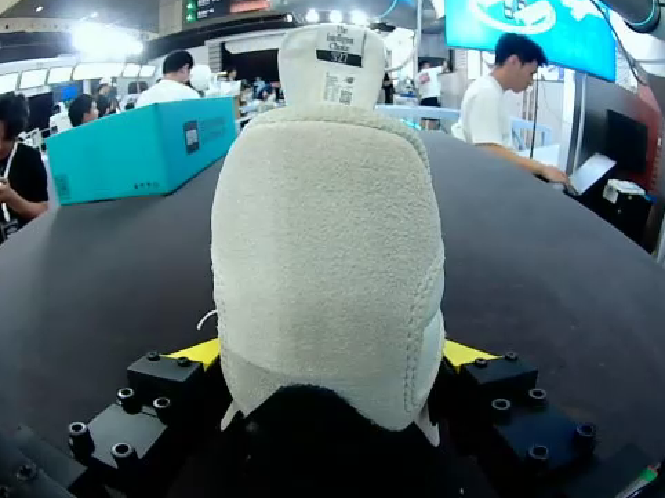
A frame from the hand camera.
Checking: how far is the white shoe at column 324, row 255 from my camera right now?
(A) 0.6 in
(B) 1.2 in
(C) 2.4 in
(C) 2.4 in
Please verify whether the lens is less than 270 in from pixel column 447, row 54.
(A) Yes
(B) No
(A) Yes
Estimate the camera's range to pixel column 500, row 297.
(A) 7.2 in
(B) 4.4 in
(A) 7.2 in
